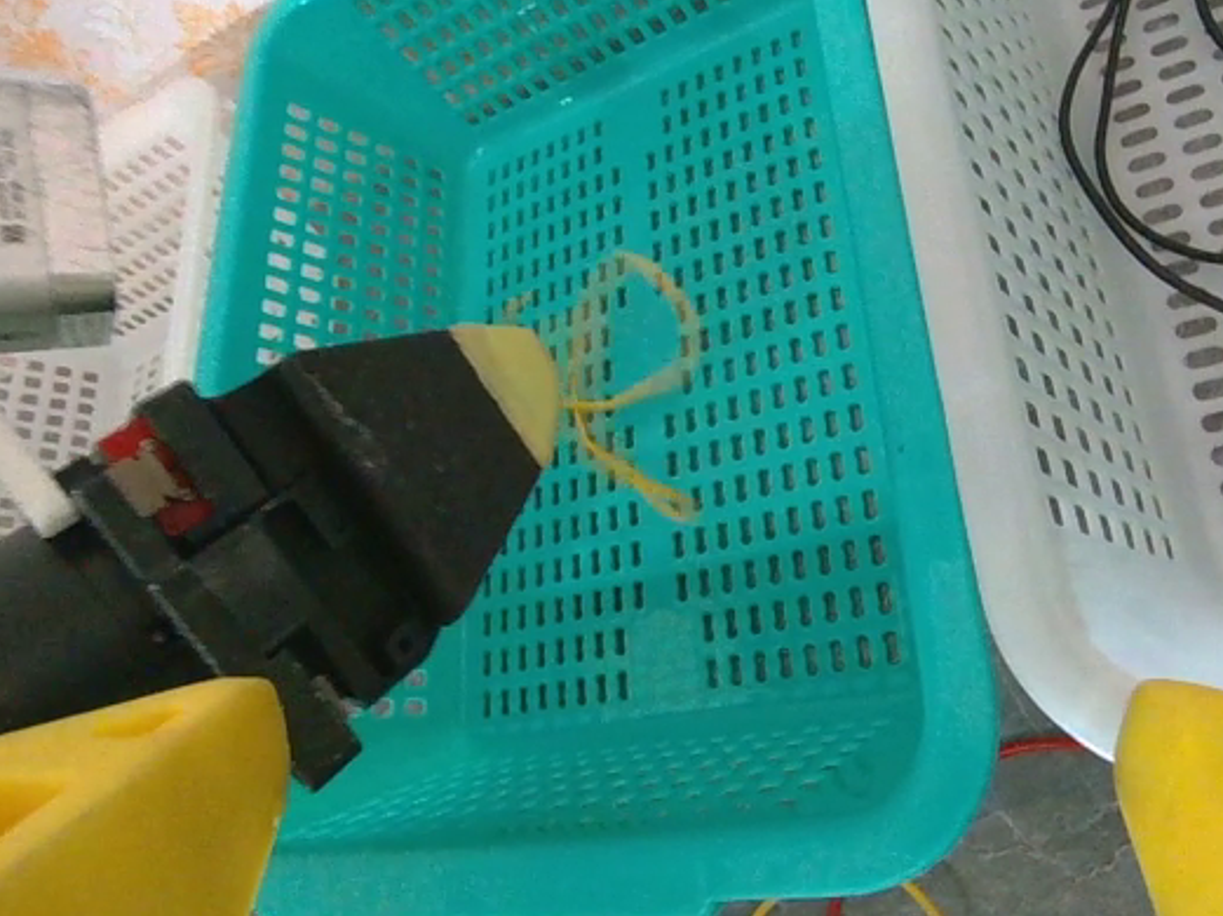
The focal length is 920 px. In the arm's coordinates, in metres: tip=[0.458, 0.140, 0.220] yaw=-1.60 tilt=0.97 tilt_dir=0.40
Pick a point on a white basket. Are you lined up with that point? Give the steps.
White basket: pixel (1193, 508)
Going straight down, the gripper lands at: (968, 737)
Offset right in the picture ≈ 0.040 m
Offset up in the picture ≈ 0.059 m
Picture right, in the arm's axes = (cos(yaw), sin(yaw)) = (cos(-1.60), sin(-1.60)) = (-0.029, -1.000)
Picture up, in the arm's axes = (-sin(yaw), cos(yaw)) = (1.000, -0.029)
Move = offset right · picture right + offset up · picture up = 0.040 · (-0.029, -1.000) + 0.059 · (1.000, -0.029) = (0.058, -0.042) m
Goal = tip + move = (0.458, 0.140) + (0.058, -0.042) = (0.516, 0.098) m
Length of the move = √(0.058² + (-0.042)²) = 0.072 m
Lined up (within 0.02 m)? 0.072 ≥ 0.02, so no
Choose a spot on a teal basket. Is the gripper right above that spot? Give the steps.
Teal basket: pixel (592, 50)
Going straight down, the gripper lands at: (968, 737)
Offset right in the picture ≈ -0.156 m
Offset up in the picture ≈ 0.289 m
Picture right, in the arm's axes = (cos(yaw), sin(yaw)) = (cos(-1.60), sin(-1.60)) = (-0.029, -1.000)
Picture up, in the arm's axes = (-sin(yaw), cos(yaw)) = (1.000, -0.029)
Move = offset right · picture right + offset up · picture up = -0.156 · (-0.029, -1.000) + 0.289 · (1.000, -0.029) = (0.294, 0.148) m
Goal = tip + move = (0.458, 0.140) + (0.294, 0.148) = (0.752, 0.288) m
Length of the move = √(0.294² + 0.148²) = 0.329 m
Lined up (within 0.02 m)? 0.329 ≥ 0.02, so no
